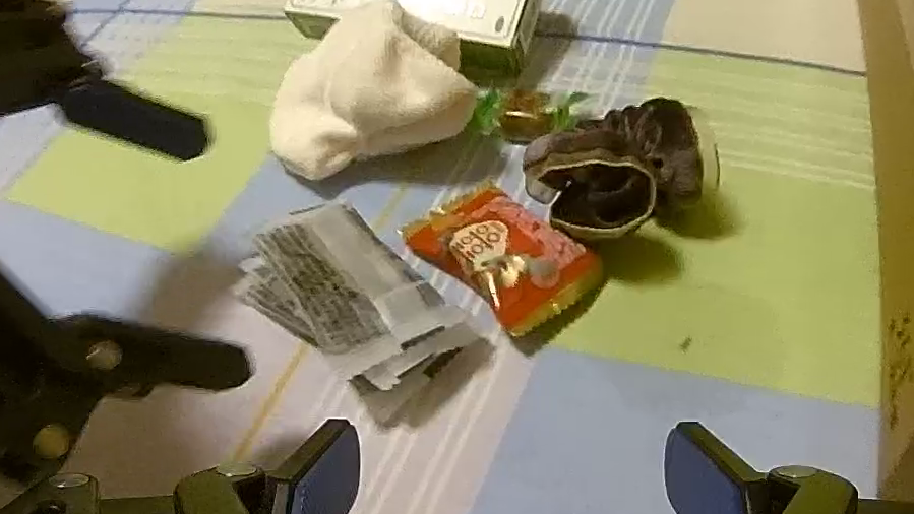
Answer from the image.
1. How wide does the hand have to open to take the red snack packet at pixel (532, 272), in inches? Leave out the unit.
1.2
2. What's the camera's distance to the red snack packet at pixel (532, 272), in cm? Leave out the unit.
24.0
